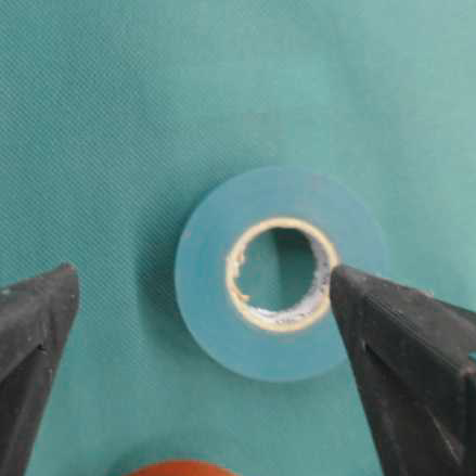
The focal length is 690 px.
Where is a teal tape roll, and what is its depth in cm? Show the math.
Position in the image: (293, 344)
Edges: (229, 368), (320, 174)
Apparent span = sqrt((320 - 229)^2 + (368 - 174)^2) = 214 px
Actual span ≈ 7.0 cm
Depth = focal length * actual span / apparent span = 690 * 7.0 / 214 = 22.6 cm
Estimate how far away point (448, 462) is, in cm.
12.5
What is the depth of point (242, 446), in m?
0.248
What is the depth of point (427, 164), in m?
0.245
